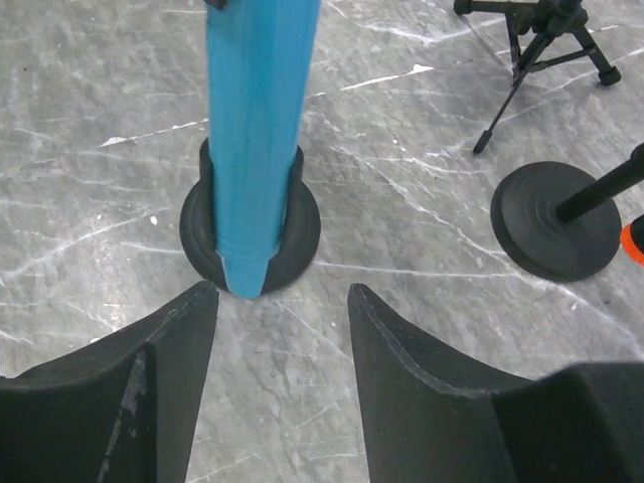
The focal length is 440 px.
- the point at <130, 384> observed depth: 7.5 cm
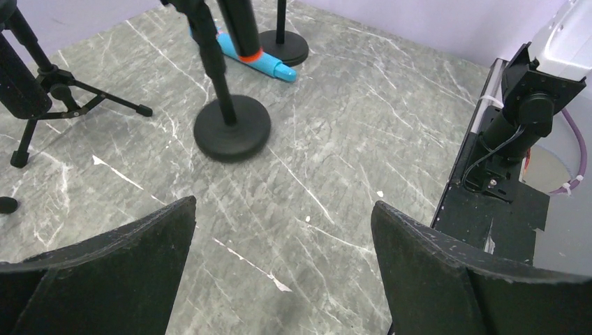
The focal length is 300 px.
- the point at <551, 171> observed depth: 44.7 cm
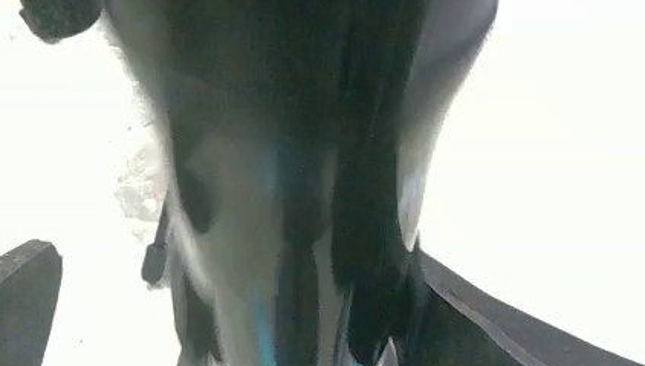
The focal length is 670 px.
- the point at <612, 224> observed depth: 38.6 cm
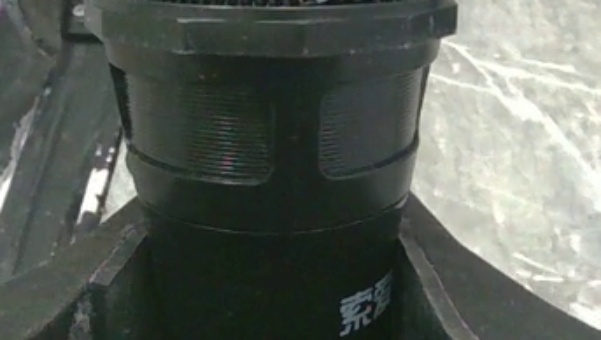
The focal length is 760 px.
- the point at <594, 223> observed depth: 44.5 cm
